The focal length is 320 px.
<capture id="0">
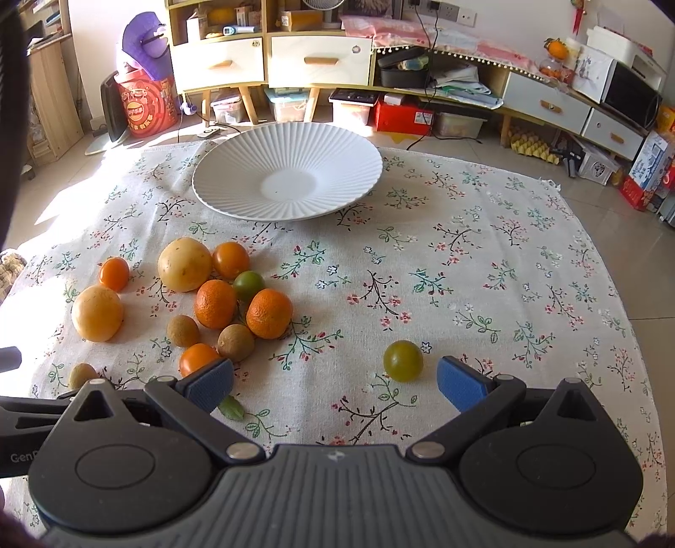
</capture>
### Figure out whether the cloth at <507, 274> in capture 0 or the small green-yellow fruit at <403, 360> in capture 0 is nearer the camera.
the small green-yellow fruit

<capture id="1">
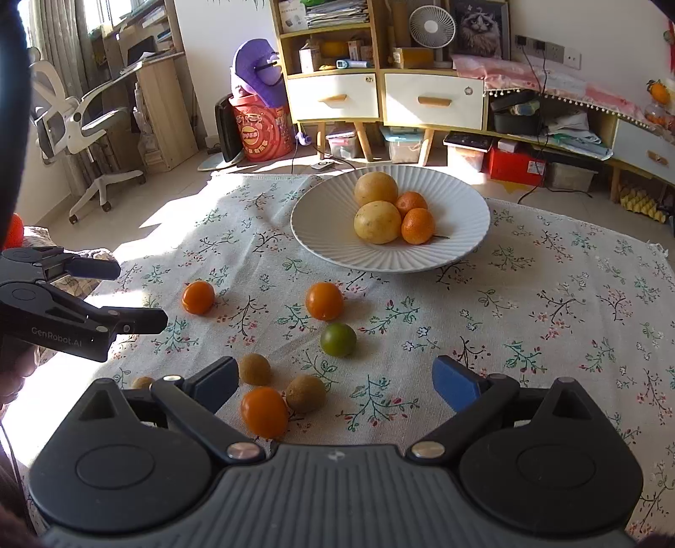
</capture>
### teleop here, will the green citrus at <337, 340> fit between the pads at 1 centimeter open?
no

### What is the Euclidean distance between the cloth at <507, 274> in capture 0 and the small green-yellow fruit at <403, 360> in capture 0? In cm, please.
about 16.5 centimeters

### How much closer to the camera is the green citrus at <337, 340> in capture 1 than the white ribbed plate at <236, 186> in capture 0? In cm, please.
9.5 centimeters

